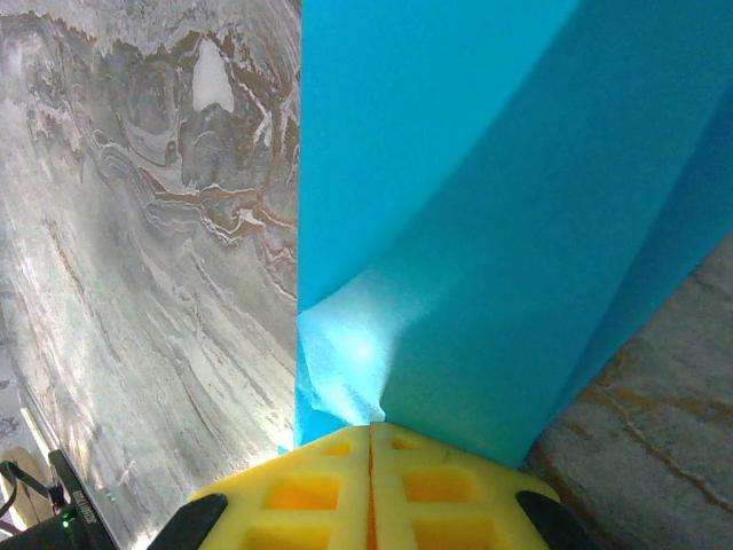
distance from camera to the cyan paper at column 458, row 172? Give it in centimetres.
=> It's 7.0 centimetres away.
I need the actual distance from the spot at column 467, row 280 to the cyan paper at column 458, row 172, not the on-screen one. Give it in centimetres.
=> approx 1.7 centimetres
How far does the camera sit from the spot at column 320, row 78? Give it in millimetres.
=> Somewhere near 87 millimetres.
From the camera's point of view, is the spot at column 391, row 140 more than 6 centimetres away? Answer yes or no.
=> yes
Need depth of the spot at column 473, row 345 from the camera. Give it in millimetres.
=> The depth is 74 millimetres.
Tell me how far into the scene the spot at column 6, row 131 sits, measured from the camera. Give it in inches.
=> 12.4 inches from the camera.
